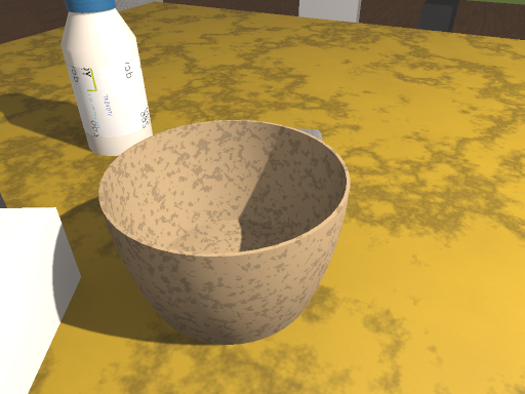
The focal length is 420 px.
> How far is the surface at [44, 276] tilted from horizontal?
90 deg
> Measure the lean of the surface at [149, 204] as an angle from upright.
10 deg
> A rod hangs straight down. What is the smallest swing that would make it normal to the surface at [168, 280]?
85 deg
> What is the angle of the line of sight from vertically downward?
55 deg
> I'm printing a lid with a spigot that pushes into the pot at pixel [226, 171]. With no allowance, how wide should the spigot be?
4 inches
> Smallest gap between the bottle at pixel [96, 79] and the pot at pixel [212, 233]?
4 inches
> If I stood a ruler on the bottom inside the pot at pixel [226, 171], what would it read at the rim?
2 inches
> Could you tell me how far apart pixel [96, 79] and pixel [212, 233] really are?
5 inches
